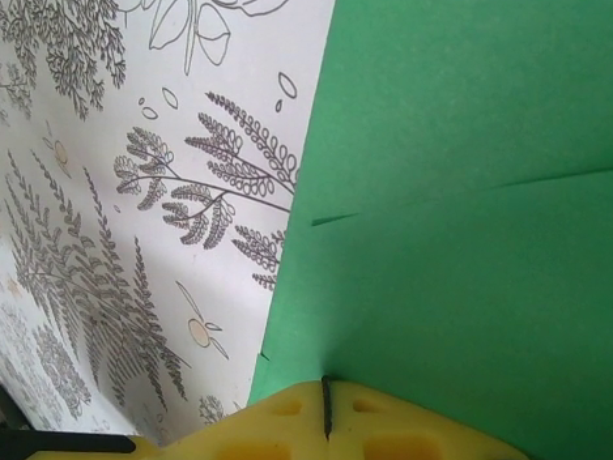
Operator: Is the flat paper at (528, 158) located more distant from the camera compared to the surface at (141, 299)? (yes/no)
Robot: no
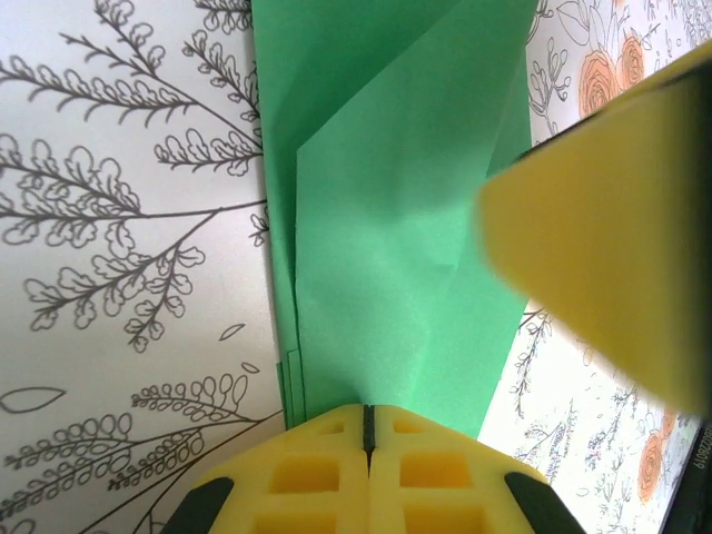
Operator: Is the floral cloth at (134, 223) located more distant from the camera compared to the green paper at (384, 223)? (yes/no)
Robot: no
